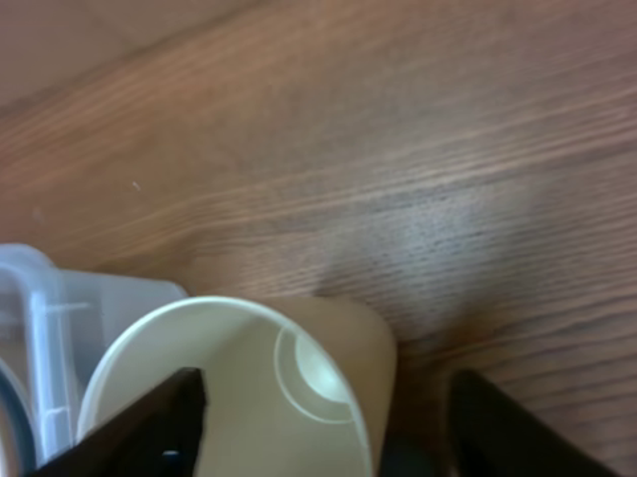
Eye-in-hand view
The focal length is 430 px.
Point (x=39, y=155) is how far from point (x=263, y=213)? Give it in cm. 21.5
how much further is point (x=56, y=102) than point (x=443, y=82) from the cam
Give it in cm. 8.8
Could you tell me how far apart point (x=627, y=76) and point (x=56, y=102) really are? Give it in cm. 41.9
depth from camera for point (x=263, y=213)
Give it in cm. 30.2
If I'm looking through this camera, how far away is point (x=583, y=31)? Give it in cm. 25.4
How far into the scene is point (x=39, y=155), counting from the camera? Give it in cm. 36.4
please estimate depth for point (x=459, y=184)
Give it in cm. 26.7
